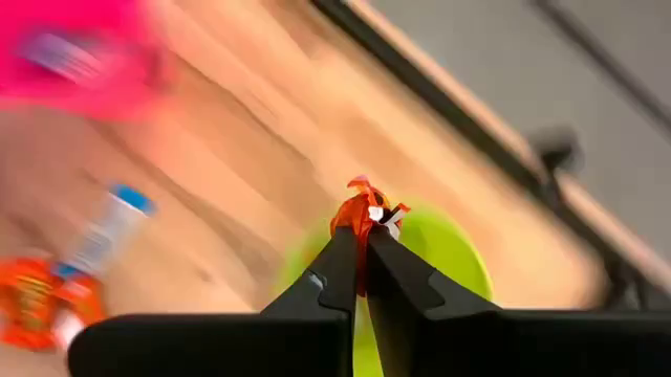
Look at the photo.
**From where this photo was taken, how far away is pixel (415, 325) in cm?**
6.2

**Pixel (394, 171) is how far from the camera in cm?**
35.3

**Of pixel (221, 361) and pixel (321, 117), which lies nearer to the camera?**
pixel (221, 361)

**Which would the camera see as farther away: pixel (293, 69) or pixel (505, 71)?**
pixel (505, 71)

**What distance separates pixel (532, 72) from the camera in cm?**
134.1

